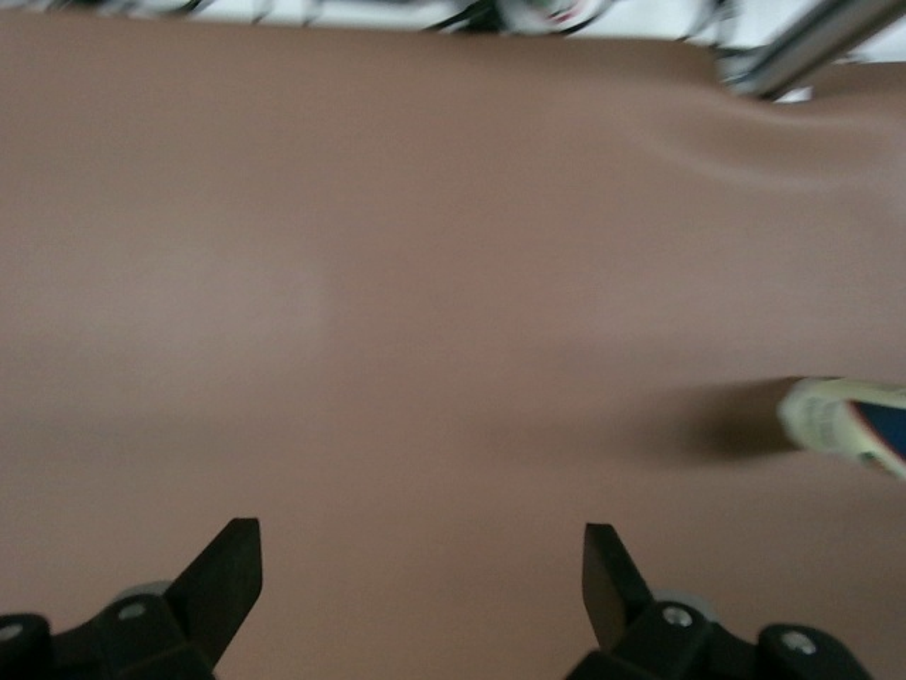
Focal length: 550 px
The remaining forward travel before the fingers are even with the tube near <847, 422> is 27.2 cm.
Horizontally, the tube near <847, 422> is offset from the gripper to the right.
